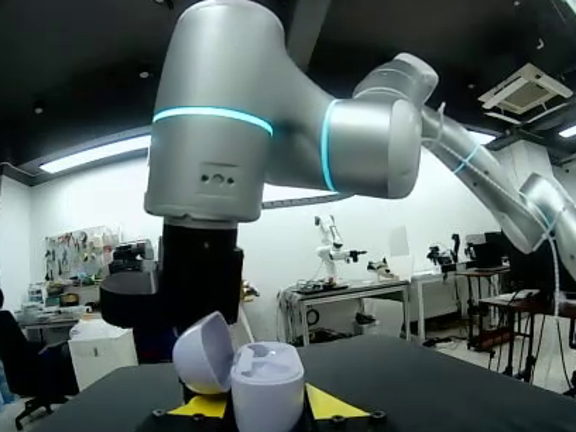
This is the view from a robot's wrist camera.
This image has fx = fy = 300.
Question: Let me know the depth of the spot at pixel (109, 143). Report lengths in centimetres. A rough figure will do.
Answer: The spot at pixel (109, 143) sits about 268 cm away.

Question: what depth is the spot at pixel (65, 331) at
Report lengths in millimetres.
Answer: The depth is 2478 mm.

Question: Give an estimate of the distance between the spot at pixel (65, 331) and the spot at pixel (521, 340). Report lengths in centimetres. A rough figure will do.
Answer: Approximately 484 cm.

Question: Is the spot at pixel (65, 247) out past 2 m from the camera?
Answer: Yes

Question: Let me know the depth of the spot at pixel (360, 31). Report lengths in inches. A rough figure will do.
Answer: I'd estimate 104 in.

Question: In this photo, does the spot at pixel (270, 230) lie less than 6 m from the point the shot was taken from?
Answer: Yes

